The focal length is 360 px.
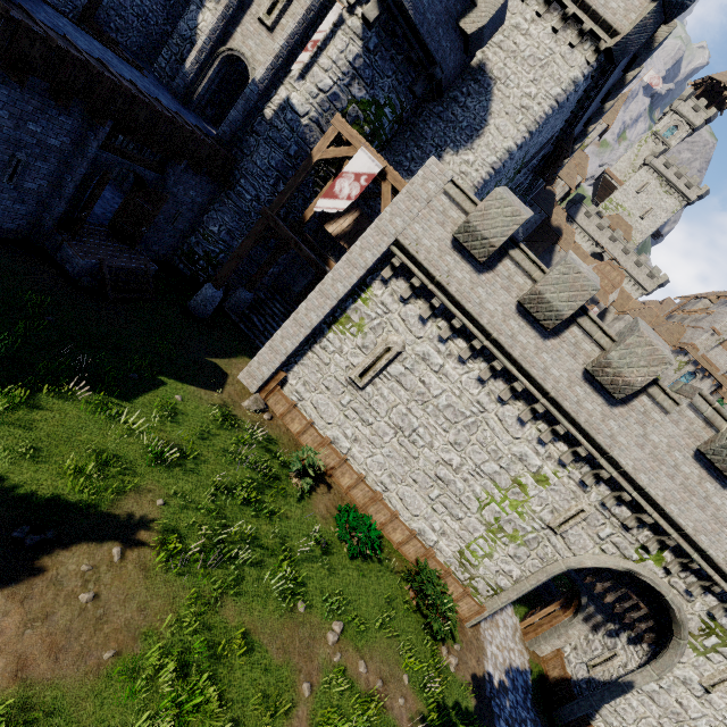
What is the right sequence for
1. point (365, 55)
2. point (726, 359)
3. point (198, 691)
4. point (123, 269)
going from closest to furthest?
point (198, 691) < point (123, 269) < point (365, 55) < point (726, 359)

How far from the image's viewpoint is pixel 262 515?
36.1 feet

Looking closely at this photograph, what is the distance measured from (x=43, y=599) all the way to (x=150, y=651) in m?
2.08

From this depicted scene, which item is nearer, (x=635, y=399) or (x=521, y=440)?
(x=635, y=399)

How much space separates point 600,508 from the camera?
1266 centimetres

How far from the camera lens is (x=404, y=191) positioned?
12125 mm

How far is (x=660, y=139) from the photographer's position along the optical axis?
65.2 meters

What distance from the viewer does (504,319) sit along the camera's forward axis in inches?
472

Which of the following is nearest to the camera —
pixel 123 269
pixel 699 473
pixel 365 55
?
pixel 699 473

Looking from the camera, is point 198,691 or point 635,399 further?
point 635,399

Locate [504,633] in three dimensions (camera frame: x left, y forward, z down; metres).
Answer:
(-6.24, 16.05, 11.91)

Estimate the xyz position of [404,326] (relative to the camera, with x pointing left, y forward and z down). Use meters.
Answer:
(-1.52, 13.34, -1.35)

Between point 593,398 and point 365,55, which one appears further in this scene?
point 365,55

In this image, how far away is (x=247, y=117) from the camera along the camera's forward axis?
15.4m

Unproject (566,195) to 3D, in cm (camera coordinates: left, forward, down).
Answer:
(-2963, 5312, -2449)

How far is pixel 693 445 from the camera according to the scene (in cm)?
1123

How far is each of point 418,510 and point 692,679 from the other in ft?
35.9

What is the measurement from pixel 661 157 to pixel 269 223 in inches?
3156

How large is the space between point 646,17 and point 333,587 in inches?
955

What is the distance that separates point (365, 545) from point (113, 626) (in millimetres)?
7862

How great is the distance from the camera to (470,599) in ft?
46.7

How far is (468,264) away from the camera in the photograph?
39.4 feet

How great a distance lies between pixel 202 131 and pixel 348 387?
11488mm
